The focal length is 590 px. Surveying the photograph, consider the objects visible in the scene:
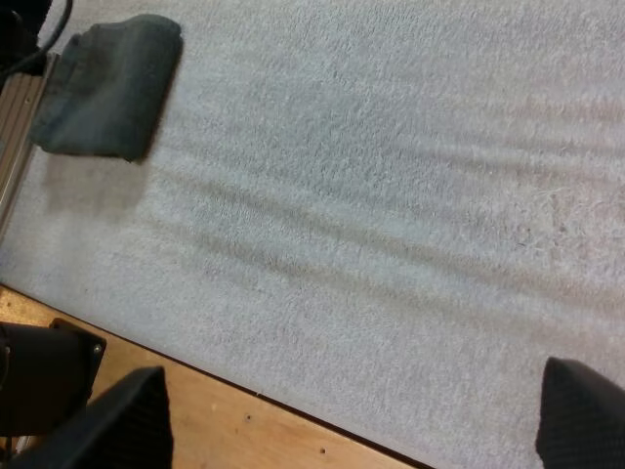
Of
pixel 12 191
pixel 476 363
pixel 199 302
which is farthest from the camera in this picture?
pixel 12 191

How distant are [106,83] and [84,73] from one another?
0.155 ft

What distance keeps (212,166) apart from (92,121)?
160mm

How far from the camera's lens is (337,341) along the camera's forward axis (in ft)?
1.44

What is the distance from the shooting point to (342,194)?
0.46 m

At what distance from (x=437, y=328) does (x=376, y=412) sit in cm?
7.2

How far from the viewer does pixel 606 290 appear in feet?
1.18

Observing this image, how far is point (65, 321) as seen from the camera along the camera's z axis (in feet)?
1.88

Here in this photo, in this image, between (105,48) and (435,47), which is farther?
(105,48)

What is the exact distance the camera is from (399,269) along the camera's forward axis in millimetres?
426

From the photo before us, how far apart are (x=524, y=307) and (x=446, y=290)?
52mm

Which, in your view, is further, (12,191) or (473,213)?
(12,191)

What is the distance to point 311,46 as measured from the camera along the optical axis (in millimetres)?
510

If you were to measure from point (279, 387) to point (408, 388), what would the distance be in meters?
0.10

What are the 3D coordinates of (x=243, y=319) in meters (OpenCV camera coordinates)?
(-0.062, 0.062, 0.482)

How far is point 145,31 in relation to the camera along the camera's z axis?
0.58 m

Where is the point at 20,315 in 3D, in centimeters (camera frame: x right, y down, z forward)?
(-30.4, 7.3, 61.1)

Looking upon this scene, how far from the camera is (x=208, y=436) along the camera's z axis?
18.50 inches

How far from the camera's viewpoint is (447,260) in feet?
1.35

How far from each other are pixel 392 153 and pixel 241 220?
14.2 centimetres

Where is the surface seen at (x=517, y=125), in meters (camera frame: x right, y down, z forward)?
(0.135, -0.081, 0.408)

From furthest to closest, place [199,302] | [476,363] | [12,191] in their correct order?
[12,191] > [199,302] > [476,363]
